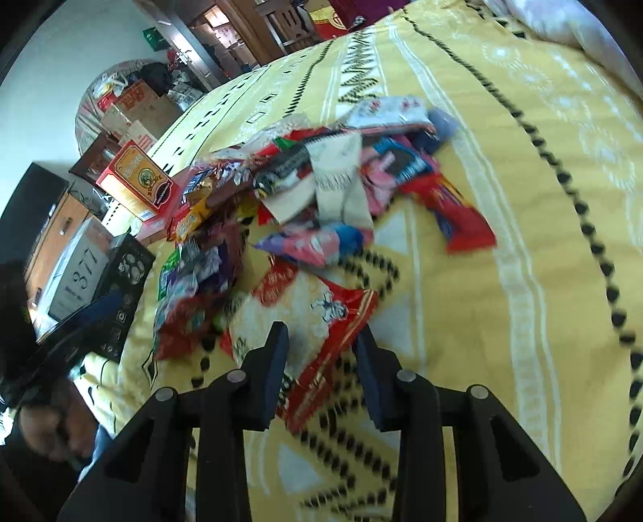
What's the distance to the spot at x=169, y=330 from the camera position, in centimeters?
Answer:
17.2 cm.
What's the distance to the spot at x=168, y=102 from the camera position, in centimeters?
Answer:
131.6 cm.
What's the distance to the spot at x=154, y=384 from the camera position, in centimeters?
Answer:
19.1 cm.
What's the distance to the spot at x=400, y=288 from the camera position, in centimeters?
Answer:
15.3 cm.
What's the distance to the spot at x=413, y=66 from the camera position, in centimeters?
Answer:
30.3 cm.
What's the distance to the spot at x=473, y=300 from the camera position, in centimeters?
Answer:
12.6 cm.
